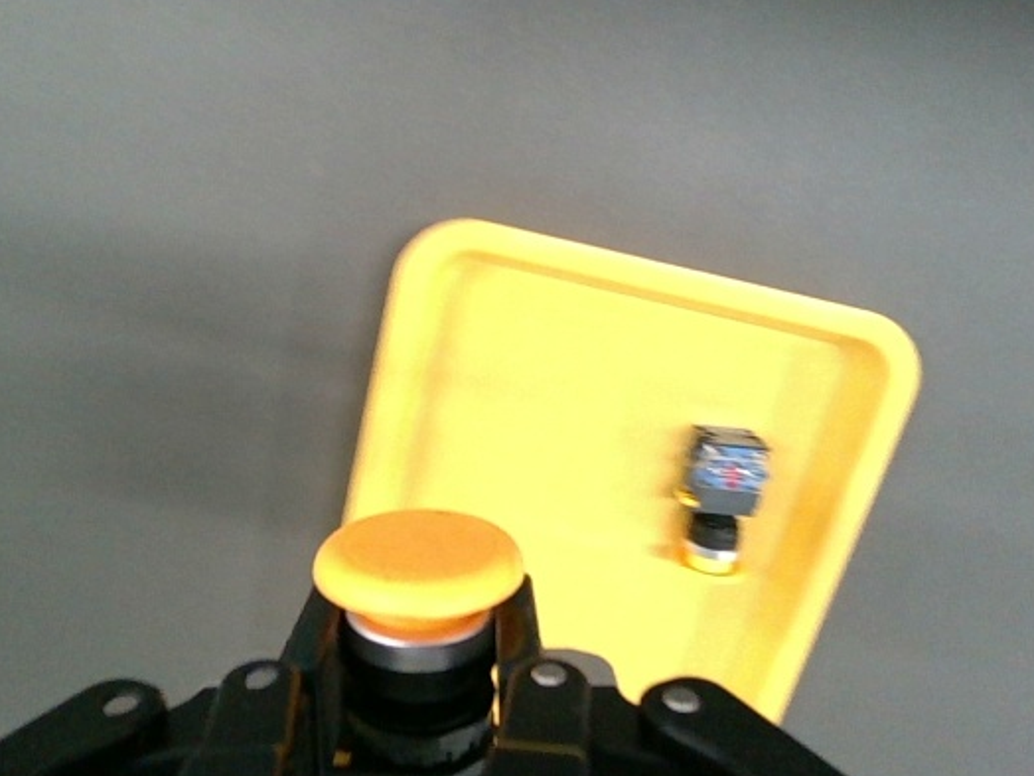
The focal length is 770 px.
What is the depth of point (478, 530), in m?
0.153
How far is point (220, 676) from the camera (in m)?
0.476
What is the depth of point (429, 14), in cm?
36.5
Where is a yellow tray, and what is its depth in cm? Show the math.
Location: (551, 368)
Edges: (365, 415), (858, 530)
Span in pixels = sqrt((858 - 365)^2 + (530 - 415)^2) = 506 px
Physical span: about 26.7 cm
Distance from the camera = focal length * physical span / span in pixels = 770 * 26.7 / 506 = 40.6 cm
